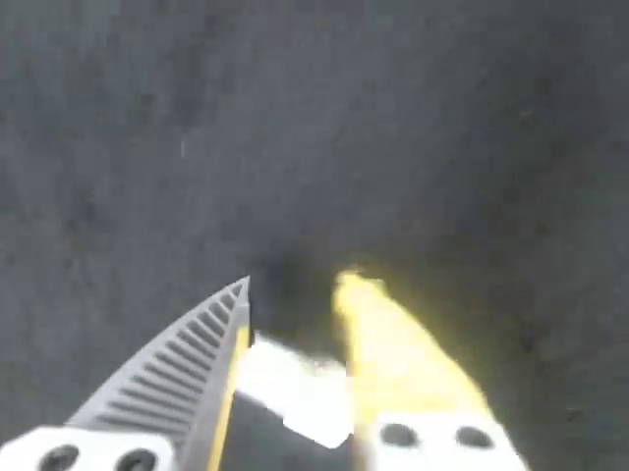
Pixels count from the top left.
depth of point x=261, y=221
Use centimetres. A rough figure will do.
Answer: ~13 cm
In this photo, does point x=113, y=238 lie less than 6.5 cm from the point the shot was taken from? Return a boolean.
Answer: False
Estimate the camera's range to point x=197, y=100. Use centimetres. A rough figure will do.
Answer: ~12 cm
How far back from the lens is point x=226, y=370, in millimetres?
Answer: ~100 mm
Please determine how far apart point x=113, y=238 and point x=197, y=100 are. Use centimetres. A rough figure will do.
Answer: ~5 cm
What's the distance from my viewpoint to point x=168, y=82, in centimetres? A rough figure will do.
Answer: ~12 cm
